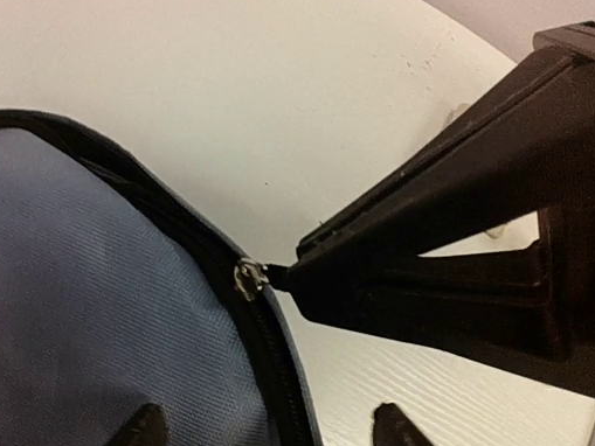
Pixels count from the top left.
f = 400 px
Question: If I'm looking through this camera, how far away is the spot at pixel 341,314? Answer in a sentence.
Answer: From the lens, the spot at pixel 341,314 is about 92 millimetres away.

Question: Quick one: depth of the spot at pixel 482,295? Answer in a sentence.
Answer: Along the camera's viewing axis, the spot at pixel 482,295 is 85 millimetres out.

Question: From the camera, how far is the spot at pixel 434,323? Answer in a sentence.
Answer: Relative to the camera, the spot at pixel 434,323 sits at a depth of 84 millimetres.

Question: Estimate the camera's range to the spot at pixel 13,277. Answer in a sentence.
Answer: The spot at pixel 13,277 is at a depth of 97 millimetres.

Question: Please tell me whether the spot at pixel 549,36 or the spot at pixel 229,39 is farther from the camera. Answer in a sentence.
Answer: Looking at the spot at pixel 549,36 and the spot at pixel 229,39, the one further back is the spot at pixel 229,39.

Question: How much distance separates the camera from the spot at pixel 551,62? Answer in a sentence.
Answer: The camera sees the spot at pixel 551,62 at a depth of 64 millimetres.

